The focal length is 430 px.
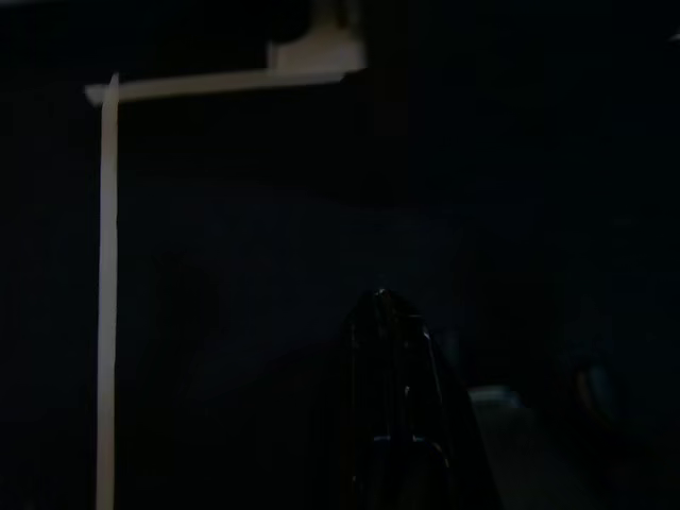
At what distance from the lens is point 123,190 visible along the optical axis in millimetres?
664

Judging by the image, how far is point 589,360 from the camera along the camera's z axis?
1.972ft

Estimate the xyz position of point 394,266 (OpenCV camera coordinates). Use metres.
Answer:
(0.072, 0.017, 0.630)

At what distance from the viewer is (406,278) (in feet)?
2.058

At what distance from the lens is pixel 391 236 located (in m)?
0.634

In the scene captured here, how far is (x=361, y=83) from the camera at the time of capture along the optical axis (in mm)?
654

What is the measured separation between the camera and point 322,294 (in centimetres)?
63.2

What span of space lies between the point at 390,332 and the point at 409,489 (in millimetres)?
31

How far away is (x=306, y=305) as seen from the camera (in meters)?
0.631

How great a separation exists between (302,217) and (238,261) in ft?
0.378

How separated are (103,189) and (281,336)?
357 millimetres

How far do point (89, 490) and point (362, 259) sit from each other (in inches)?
20.44

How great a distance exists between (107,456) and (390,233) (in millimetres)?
526

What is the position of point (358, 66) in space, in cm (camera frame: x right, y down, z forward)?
(2.1, -28.4, 65.6)

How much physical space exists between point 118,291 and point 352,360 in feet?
2.171

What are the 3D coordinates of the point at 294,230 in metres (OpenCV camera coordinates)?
(-0.073, -0.035, 0.642)

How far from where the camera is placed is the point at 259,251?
64.3 centimetres

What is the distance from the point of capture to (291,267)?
0.638m
